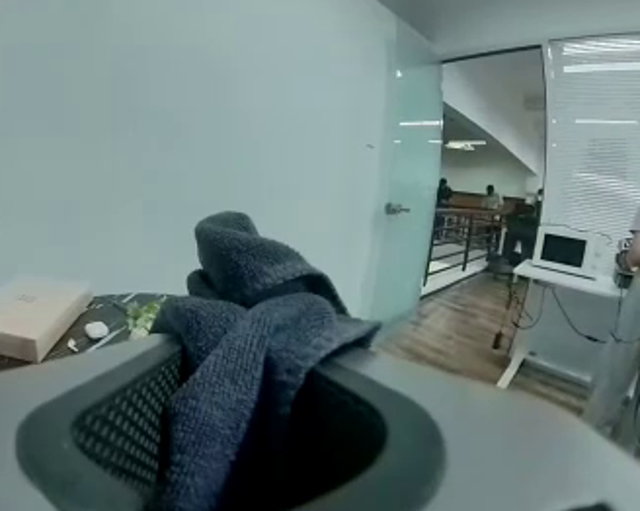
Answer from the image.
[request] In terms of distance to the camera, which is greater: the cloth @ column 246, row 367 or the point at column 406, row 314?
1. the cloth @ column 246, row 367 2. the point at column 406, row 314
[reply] 2
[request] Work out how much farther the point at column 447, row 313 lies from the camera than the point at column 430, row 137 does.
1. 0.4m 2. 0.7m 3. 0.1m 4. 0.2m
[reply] 2
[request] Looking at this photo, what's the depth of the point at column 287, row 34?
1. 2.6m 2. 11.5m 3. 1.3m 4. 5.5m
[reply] 3
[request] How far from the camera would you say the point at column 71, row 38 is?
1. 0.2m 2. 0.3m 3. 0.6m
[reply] 3
